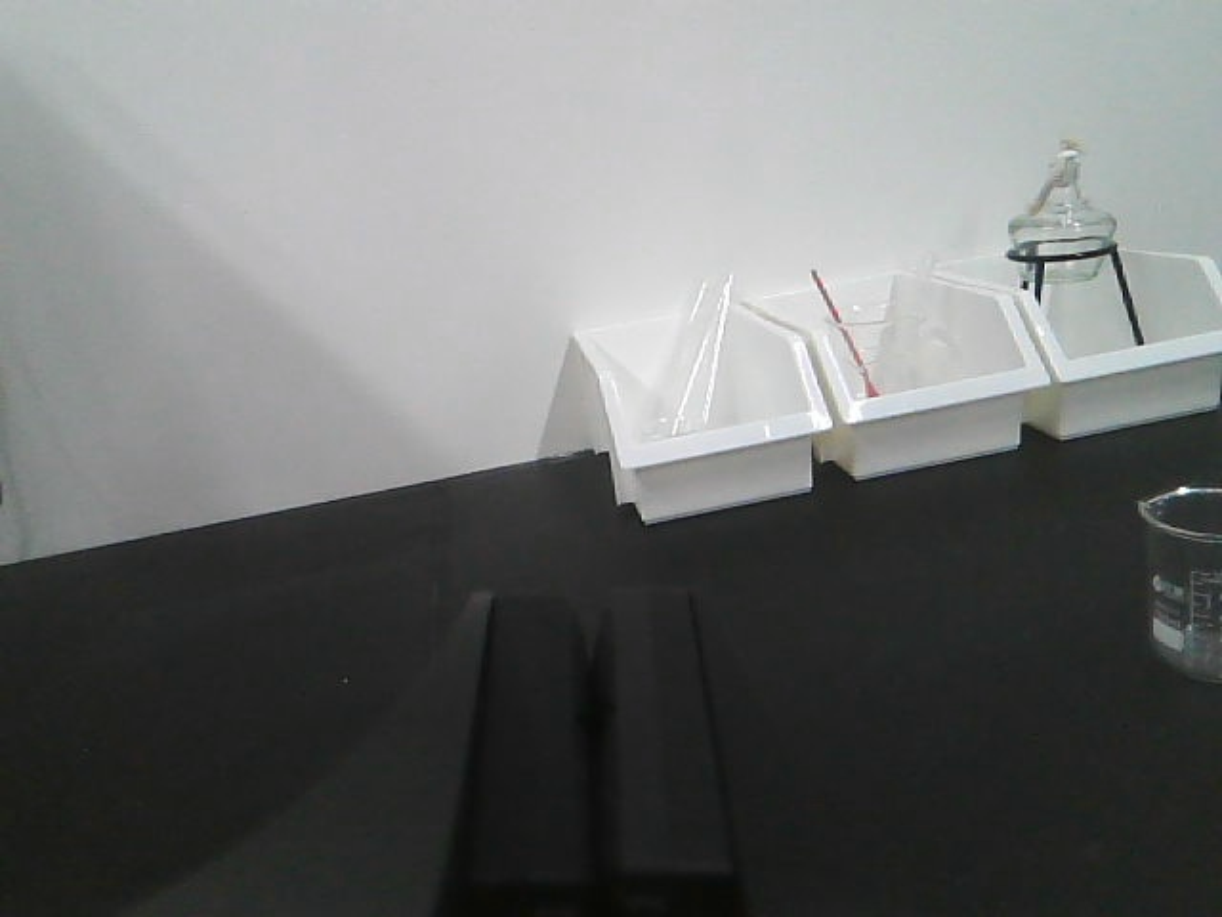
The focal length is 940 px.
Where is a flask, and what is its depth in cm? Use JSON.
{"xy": [1058, 224], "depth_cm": 73.4}
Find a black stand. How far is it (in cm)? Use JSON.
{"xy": [1028, 253], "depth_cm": 74.7}
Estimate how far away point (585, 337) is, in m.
0.84
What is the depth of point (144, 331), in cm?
80.4
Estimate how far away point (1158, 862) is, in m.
0.33
